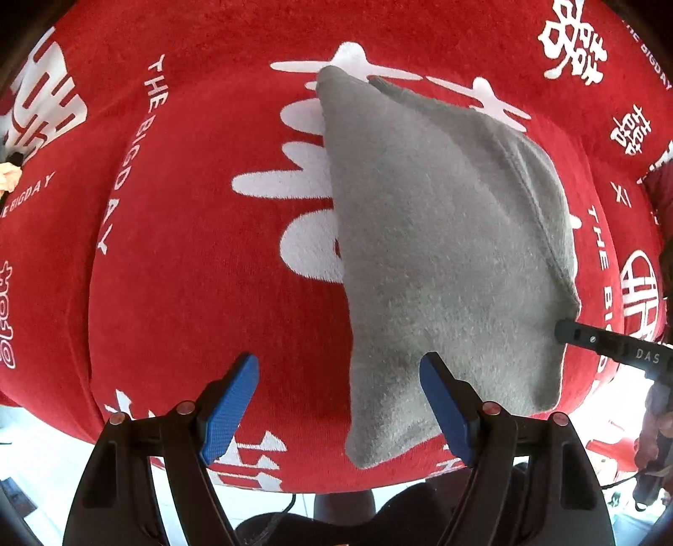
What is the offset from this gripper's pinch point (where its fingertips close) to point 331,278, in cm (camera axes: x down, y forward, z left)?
(-3.8, 4.9, 0.2)

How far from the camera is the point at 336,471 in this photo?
0.175 m

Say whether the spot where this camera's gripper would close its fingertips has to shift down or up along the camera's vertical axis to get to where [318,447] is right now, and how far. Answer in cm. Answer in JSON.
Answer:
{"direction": "down", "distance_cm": 9.1}

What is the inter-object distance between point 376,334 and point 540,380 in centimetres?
14.1

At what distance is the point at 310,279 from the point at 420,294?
0.081m

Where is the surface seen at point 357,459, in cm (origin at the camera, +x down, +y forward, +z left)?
(9.7, 11.7, -1.3)

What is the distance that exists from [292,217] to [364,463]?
171 mm

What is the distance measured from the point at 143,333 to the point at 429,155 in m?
0.255

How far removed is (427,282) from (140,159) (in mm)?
305

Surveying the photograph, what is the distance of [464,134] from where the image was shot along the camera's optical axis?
15.9 centimetres

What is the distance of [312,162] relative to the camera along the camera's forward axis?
0.196m

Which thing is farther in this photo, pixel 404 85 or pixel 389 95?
pixel 404 85

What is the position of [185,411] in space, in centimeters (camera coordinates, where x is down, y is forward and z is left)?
(4.0, 6.3, 4.7)

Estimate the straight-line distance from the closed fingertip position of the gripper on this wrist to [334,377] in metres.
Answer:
0.049

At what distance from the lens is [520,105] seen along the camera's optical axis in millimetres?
252

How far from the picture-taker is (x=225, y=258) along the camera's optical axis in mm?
179

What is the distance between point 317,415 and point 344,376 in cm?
3.6

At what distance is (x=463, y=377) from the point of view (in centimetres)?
12.2

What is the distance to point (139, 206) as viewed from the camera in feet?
0.615

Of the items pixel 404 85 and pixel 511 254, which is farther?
pixel 404 85

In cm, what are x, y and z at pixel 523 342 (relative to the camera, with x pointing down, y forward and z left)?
(4.0, 13.5, -12.6)

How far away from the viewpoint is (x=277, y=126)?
0.669ft

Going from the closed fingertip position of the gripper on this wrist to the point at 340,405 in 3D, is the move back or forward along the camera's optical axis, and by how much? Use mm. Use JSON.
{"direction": "forward", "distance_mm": 38}

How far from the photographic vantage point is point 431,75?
239mm
